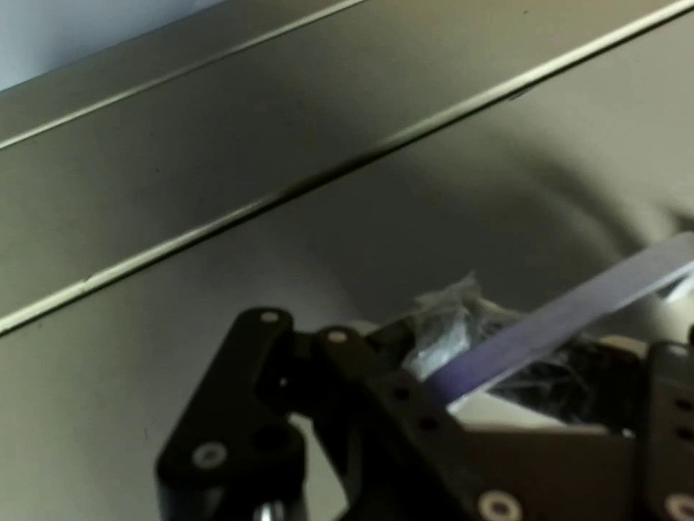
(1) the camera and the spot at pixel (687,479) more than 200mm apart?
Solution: No
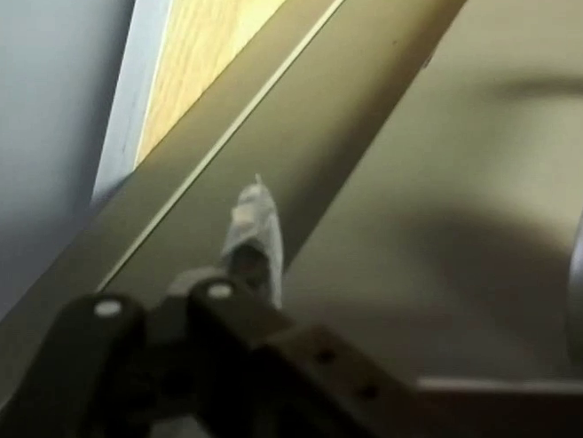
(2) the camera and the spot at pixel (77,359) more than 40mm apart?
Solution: Yes
